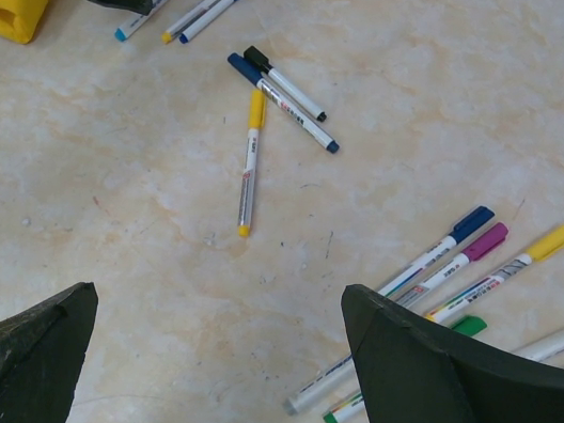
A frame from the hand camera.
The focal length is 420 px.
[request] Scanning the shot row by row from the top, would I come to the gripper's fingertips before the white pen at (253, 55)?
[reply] No.
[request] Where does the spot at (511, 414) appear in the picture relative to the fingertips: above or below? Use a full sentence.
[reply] In the picture, the spot at (511, 414) is below the fingertips.
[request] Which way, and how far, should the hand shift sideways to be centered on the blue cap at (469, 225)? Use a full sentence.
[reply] For the fingers to line up with the blue cap at (469, 225), the hand should shift 7.7 inches to the right.
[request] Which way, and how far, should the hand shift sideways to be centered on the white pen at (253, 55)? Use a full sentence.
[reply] For the fingers to line up with the white pen at (253, 55), the hand should shift 1.1 inches to the right.
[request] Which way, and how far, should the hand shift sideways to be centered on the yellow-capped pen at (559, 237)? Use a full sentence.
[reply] For the fingers to line up with the yellow-capped pen at (559, 237), the hand should shift 10.3 inches to the right.
